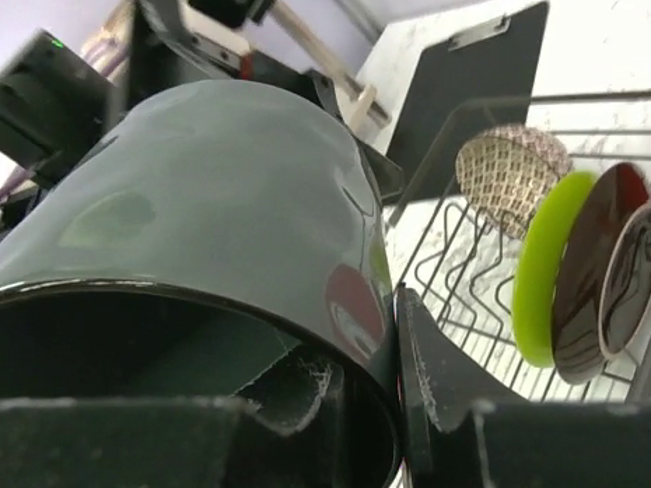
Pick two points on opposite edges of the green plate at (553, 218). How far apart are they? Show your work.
Actual size: about 12.8 cm
Edges: (524, 357), (567, 175)
Apparent size = sqrt((567 - 524)^2 + (357 - 175)^2) = 187 px
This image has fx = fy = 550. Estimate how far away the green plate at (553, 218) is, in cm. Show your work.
Distance = focal length * actual size / apparent size = 550 * 12.8 / 187 = 37.6 cm
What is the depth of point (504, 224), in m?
0.527
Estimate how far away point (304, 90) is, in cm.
35.0
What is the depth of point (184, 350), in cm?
14.7
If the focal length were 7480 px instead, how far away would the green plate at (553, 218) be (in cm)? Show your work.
Distance = focal length * actual size / apparent size = 7480 * 12.8 / 187 = 512.0 cm
